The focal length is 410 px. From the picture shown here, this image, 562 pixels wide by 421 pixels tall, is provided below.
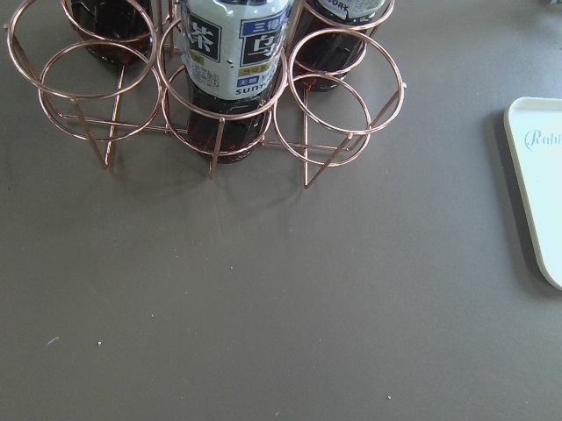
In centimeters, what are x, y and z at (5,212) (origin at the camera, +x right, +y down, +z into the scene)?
(-21.7, 0.0, 32.1)

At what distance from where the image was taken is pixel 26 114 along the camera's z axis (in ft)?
1.13

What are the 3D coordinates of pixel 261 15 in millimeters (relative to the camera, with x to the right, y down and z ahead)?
(-10, -102, 211)

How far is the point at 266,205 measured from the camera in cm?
37.3

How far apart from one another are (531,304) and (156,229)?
1.218 feet

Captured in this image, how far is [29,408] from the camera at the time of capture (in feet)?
0.95

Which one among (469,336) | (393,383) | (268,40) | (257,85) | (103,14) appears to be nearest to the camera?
(268,40)

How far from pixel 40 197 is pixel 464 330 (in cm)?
39.2

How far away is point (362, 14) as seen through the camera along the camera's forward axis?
1.026 ft

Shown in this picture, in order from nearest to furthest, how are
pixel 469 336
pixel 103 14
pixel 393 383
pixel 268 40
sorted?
pixel 268 40 < pixel 103 14 < pixel 393 383 < pixel 469 336

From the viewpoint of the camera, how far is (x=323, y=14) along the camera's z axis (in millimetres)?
315

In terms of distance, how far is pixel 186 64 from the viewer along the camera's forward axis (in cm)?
26.8

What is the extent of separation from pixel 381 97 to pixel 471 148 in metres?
0.11

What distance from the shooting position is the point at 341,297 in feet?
1.20

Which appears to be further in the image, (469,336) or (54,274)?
(469,336)

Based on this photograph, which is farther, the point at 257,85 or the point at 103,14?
the point at 103,14

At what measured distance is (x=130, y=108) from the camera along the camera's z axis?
14.49 inches

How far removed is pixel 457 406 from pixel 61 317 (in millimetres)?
342

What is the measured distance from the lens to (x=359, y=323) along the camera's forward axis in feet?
1.19

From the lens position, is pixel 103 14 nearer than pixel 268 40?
No

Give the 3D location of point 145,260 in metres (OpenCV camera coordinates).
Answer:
(-0.112, 0.040, 0.336)

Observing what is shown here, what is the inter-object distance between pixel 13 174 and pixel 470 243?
1.379ft

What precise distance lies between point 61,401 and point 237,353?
13.2 centimetres
